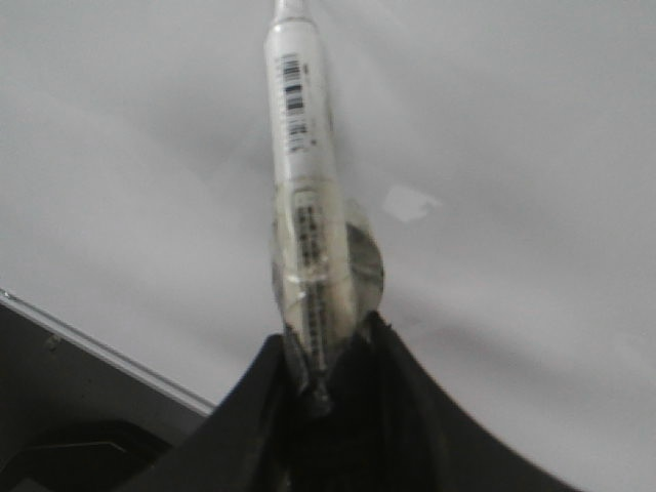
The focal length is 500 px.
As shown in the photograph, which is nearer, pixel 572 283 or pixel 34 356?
pixel 572 283

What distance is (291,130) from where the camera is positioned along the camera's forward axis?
0.13 meters

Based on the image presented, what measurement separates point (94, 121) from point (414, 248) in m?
0.13

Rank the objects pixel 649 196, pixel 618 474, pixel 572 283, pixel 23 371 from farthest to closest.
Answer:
pixel 23 371 → pixel 618 474 → pixel 572 283 → pixel 649 196

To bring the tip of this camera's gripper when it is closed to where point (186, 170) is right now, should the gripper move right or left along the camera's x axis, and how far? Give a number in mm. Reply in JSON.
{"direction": "left", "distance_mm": 57}

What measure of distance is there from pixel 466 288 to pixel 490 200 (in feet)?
0.12

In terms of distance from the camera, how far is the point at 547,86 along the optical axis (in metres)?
0.12

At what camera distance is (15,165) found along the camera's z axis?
0.24 meters

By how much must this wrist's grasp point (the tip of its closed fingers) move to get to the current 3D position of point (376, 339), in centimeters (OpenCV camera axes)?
(0.8, -0.9, -0.8)

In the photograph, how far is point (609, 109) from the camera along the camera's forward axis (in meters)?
0.12

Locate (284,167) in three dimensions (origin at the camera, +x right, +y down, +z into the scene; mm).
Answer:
(-11, -18, 133)

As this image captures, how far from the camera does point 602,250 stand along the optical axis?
0.14 meters

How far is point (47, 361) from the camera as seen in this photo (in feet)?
3.30

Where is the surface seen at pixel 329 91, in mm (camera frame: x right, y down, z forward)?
(1, -43, 152)

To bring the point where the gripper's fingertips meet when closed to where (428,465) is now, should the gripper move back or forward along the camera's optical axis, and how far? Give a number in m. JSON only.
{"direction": "back", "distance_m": 0.050}

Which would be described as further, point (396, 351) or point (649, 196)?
point (649, 196)

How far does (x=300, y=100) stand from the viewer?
0.13 m

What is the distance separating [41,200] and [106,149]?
68 mm

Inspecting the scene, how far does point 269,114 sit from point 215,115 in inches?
0.84

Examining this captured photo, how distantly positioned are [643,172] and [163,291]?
0.21 m

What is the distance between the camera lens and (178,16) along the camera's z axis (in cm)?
15.8

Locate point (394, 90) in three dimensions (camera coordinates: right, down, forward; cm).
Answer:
(1.9, -4.0, 14.2)

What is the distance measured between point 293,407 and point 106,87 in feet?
0.50

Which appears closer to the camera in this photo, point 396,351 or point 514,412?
point 396,351

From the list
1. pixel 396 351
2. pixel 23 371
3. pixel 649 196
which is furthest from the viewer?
pixel 23 371

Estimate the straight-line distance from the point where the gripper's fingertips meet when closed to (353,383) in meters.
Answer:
0.03

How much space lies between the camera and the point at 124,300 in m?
0.28
